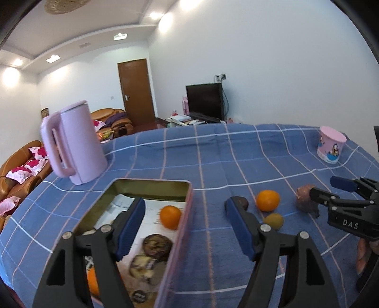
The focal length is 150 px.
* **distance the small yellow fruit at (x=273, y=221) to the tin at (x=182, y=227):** 12.3 cm
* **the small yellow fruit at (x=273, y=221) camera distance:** 15.8 cm
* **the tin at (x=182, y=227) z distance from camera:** 15.4 cm
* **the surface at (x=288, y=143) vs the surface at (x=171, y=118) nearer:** The surface at (x=288, y=143)
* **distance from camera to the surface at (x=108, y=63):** 293.7 cm
